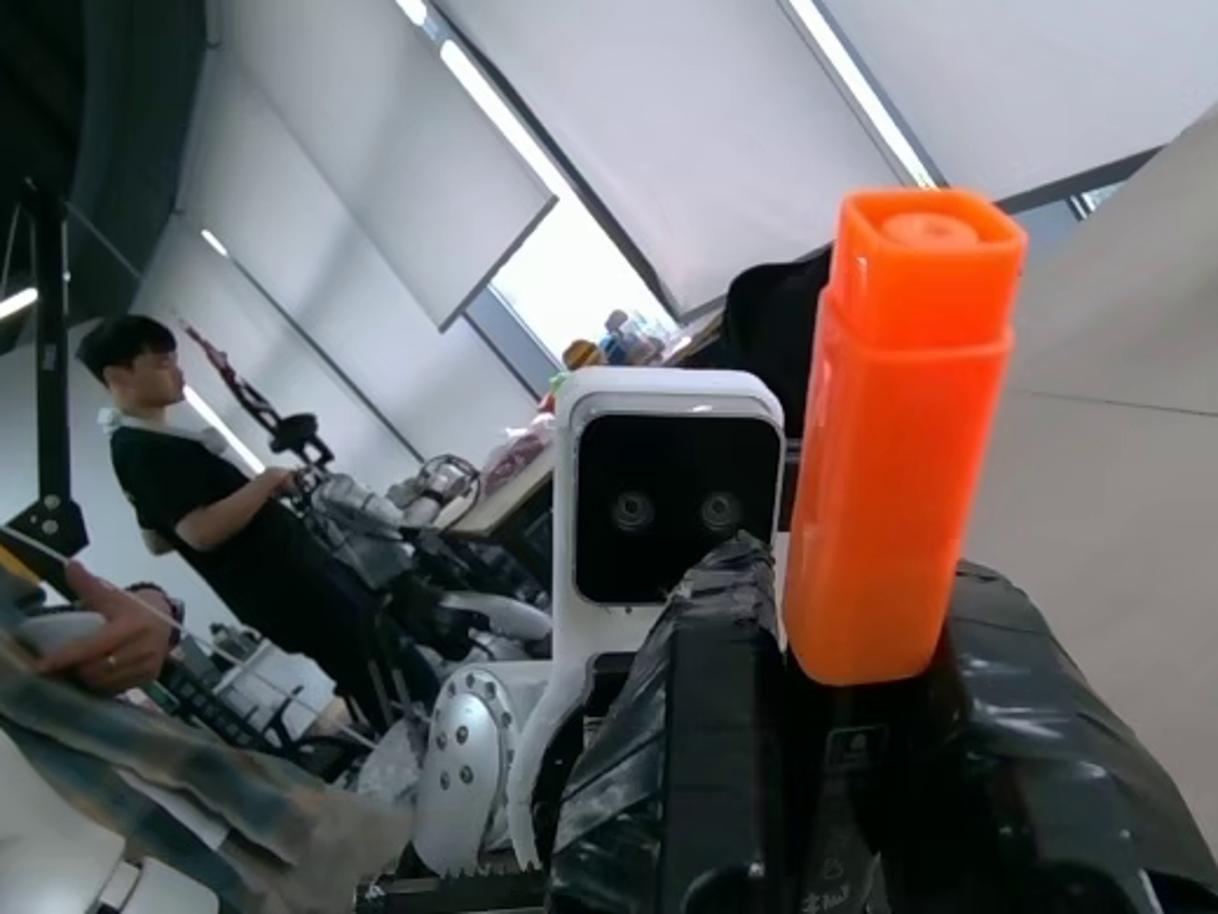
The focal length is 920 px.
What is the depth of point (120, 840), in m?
0.295
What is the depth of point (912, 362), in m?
0.057
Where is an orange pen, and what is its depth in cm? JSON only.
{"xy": [914, 312], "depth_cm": 5.6}
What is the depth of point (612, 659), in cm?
18.8
